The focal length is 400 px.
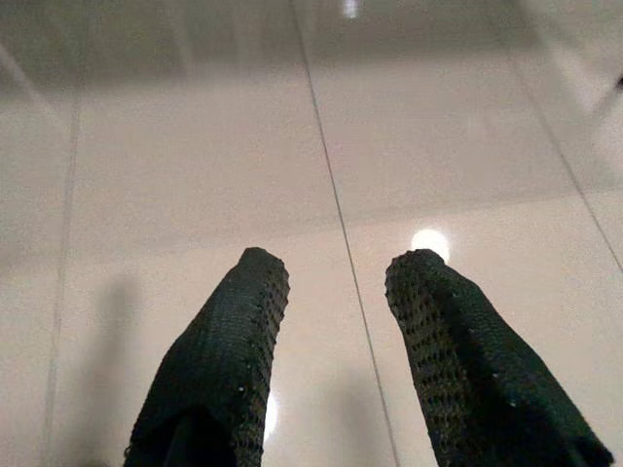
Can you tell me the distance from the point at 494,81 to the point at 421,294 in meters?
0.999

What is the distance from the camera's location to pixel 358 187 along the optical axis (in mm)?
798

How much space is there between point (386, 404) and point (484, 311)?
60.6 cm

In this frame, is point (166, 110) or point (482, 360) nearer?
point (482, 360)

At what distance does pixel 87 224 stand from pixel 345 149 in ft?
1.732

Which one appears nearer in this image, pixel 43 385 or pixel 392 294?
pixel 392 294

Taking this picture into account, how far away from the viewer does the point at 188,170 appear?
0.799 m

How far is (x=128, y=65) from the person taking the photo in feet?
2.959

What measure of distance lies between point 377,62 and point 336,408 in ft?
2.481

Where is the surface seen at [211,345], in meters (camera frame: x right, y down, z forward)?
(-0.016, 0.018, 0.062)

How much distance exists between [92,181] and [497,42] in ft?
3.247

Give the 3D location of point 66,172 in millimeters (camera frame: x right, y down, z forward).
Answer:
(-495, -116, 790)

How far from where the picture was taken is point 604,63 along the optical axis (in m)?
0.957

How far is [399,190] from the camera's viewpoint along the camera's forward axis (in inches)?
31.52

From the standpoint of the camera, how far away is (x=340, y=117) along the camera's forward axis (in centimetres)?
86.4

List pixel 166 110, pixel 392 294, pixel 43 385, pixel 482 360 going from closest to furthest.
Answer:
pixel 482 360 < pixel 392 294 < pixel 43 385 < pixel 166 110

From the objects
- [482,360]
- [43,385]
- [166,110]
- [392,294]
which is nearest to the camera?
[482,360]

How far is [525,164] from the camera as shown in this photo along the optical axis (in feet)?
2.751

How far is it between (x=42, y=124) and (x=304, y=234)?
61.7cm

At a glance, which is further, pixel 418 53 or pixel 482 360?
pixel 418 53

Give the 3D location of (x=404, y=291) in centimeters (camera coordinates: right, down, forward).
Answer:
(2.2, 1.4, 9.2)

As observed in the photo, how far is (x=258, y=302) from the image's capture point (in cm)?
7.3

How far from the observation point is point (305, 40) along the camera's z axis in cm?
95.2
